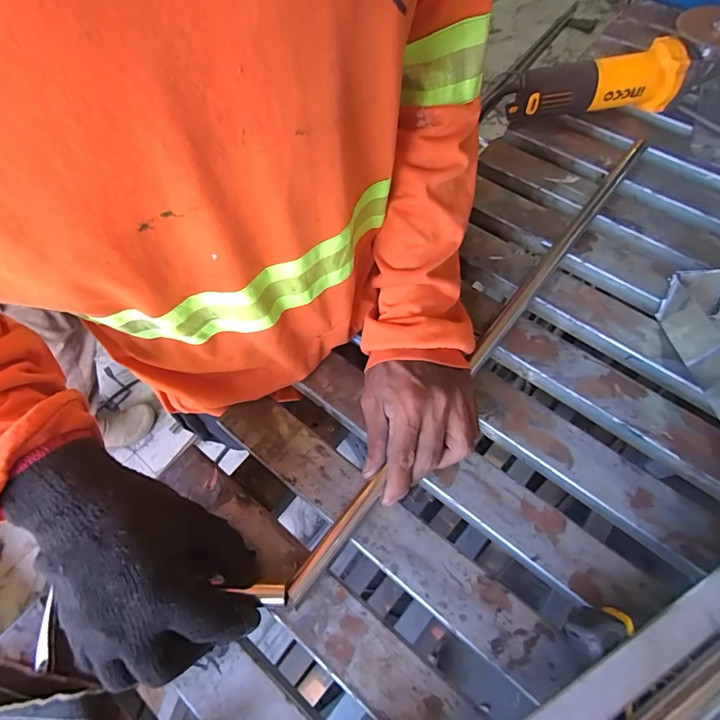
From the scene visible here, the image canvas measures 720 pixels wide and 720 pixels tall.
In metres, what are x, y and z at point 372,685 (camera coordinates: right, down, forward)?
(0.009, 0.227, 0.287)

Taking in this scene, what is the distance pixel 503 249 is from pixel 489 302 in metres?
0.080

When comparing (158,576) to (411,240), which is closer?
(158,576)

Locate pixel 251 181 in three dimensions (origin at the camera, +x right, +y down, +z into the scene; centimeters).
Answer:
(-5.5, -9.1, 20.9)

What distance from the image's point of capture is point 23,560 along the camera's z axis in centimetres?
112.0

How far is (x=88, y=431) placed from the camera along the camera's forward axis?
0.276 m

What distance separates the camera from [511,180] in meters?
0.523

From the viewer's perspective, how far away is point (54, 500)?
0.245m

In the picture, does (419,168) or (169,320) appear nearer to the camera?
(169,320)

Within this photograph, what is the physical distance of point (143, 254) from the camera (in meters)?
0.215

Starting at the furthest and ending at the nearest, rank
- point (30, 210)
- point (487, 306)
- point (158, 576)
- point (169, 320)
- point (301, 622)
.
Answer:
point (487, 306) → point (301, 622) → point (169, 320) → point (158, 576) → point (30, 210)

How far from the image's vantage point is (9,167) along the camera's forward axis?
153 mm

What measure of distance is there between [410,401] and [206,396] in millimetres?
184

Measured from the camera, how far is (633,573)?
315mm

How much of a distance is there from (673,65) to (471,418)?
528mm

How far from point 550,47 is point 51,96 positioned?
2.758 meters

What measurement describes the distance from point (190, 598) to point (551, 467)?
0.962 feet

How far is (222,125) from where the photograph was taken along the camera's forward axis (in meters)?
0.180

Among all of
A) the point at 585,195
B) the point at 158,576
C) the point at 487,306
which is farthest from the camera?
the point at 585,195

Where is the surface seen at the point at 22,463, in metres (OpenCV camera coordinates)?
(-0.200, 0.062, 0.244)

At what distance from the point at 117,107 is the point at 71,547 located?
234 mm

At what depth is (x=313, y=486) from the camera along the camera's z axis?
35.0 centimetres

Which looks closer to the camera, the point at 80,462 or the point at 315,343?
the point at 80,462
